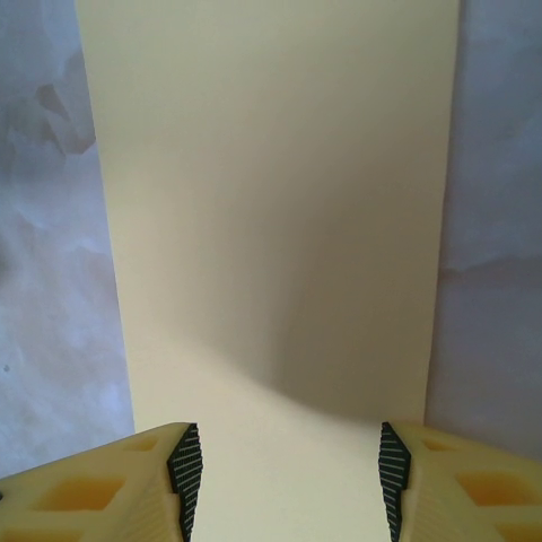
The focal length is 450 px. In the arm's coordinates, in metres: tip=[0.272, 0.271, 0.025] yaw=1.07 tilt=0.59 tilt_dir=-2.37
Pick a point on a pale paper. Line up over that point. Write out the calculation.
Pale paper: pixel (273, 132)
Spot straight below the gripper: (326, 408)
Gap right in the image ≈ -0.014 m
Gap up in the image ≈ 0.063 m
Image right, in the arm's axes = (cos(yaw), sin(yaw)) = (cos(1.07), sin(1.07)) = (0.480, 0.877)
Image up, in the arm's axes = (-sin(yaw), cos(yaw)) = (-0.877, 0.480)
Move = gap right * image right + gap up * image up = -0.014 * (0.480, 0.877) + 0.063 * (-0.877, 0.480) = (-0.062, 0.018) m
New position = tip + move = (0.272, 0.271) + (-0.062, 0.018) = (0.210, 0.289) m
Length of the move = sqrt((-0.062)^2 + 0.018^2) = 0.065 m
Lined up before moving (within 0.02 m)? 0.065 >= 0.02, so no
